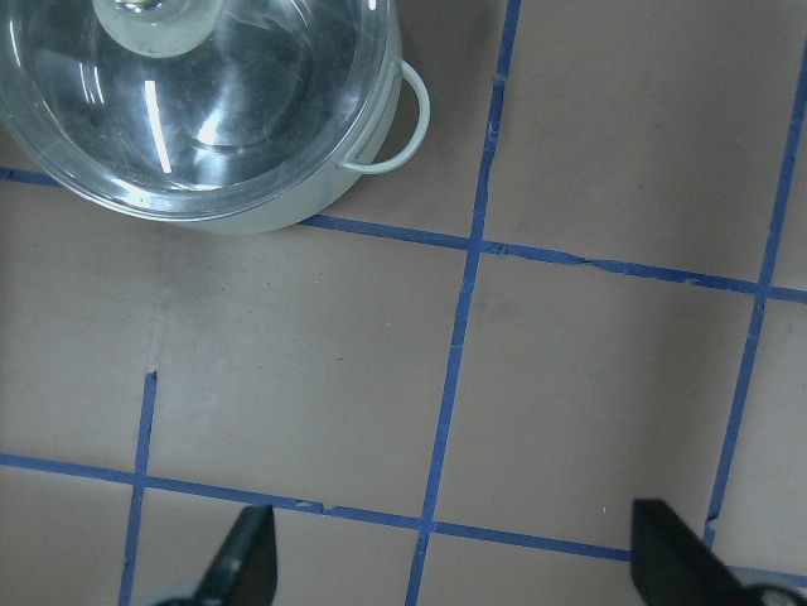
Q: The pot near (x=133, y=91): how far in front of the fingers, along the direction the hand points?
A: About 0.23 meters.
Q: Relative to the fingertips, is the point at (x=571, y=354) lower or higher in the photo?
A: Higher.
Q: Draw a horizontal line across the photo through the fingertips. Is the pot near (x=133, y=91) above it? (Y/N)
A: Y.
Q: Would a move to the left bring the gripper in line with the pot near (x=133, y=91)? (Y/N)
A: Y
